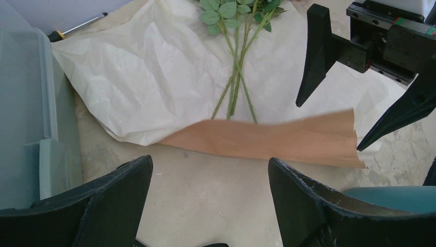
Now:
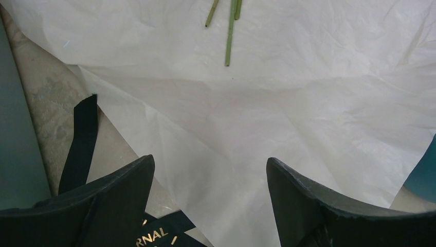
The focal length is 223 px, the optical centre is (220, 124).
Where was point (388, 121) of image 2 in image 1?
hidden
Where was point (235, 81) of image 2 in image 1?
[229, 156]
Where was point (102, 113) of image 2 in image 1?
hidden
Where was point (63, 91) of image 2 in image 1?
[107, 155]
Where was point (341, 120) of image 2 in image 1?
hidden
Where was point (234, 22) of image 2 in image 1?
[230, 117]
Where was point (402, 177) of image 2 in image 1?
hidden
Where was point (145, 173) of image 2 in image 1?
on the gripper
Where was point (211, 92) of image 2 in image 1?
[213, 162]
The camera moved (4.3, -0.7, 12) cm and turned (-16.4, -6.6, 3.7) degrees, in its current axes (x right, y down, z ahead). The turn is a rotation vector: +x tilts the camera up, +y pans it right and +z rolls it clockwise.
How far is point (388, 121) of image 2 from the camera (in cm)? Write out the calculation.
In image 1: hidden, so can't triangulate
Depth by eye ≈ 24.7 cm
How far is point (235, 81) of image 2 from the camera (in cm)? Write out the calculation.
In image 1: (229, 156)
Lens distortion: small
With the camera's turn undone = (229, 156) rotated by (16.4, 6.6, -3.7) degrees = (255, 90)
Parallax in x = 255 - 235 = 20 px
Pixels from centre = 255 - 220 = 35 px
Depth = (focal length · move right - pixels from centre · move ahead) / parallax = (223 · 4.3 - 35 · 12) / 20 = (958.9 - 420) / 20 = 538.9 / 20 = 26.9 cm
